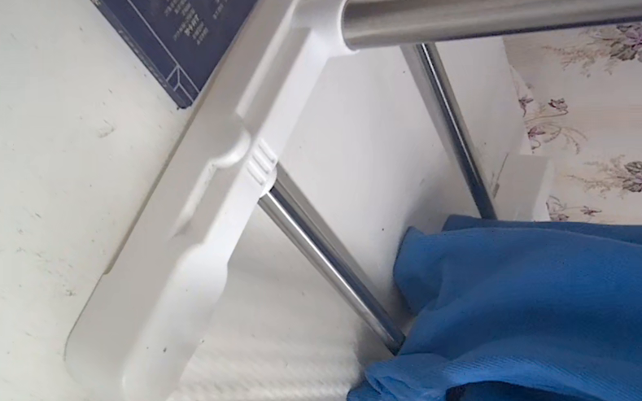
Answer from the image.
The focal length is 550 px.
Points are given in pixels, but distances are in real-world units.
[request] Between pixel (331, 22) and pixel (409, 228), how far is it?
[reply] 231mm
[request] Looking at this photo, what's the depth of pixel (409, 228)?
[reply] 469mm
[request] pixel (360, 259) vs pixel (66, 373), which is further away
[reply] pixel (360, 259)
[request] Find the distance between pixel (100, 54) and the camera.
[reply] 233mm
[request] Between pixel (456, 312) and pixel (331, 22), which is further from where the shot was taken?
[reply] pixel (456, 312)
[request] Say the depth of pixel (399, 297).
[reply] 467mm
